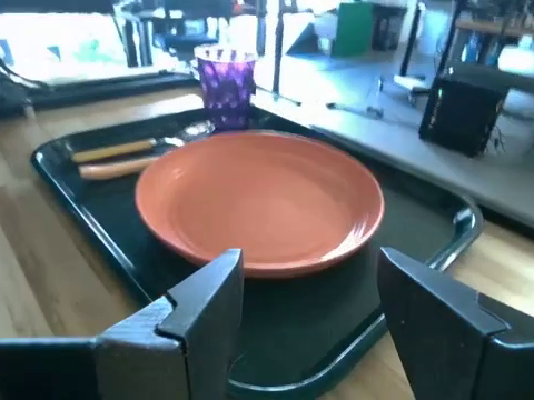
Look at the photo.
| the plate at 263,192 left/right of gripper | left |
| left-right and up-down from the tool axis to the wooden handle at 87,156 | left: 25.8 centimeters, down: 5.1 centimeters |
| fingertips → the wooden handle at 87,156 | 44.1 centimeters |
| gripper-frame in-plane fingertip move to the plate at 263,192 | left: 3.2 centimeters, down: 8.2 centimeters |
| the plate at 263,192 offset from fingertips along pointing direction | 30.1 centimeters |
